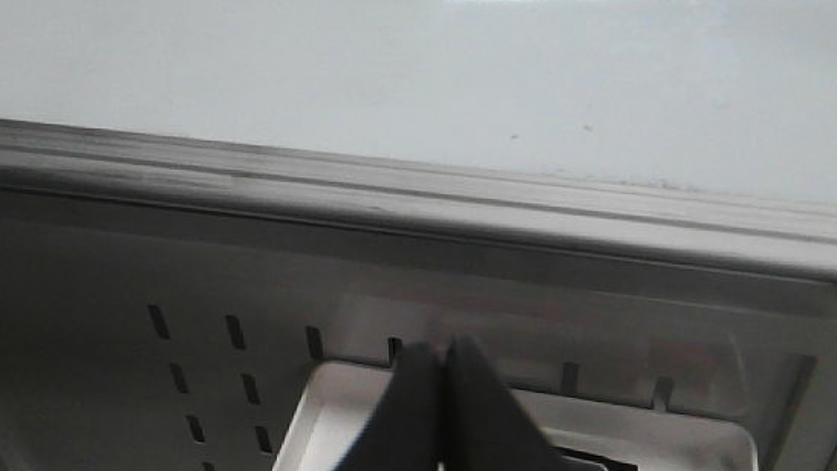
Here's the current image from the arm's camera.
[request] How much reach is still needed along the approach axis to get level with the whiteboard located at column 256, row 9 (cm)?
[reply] 16.7
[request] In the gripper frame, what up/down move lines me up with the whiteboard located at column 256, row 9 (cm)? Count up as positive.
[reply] 3.9
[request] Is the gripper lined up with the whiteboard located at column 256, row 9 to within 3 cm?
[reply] No.
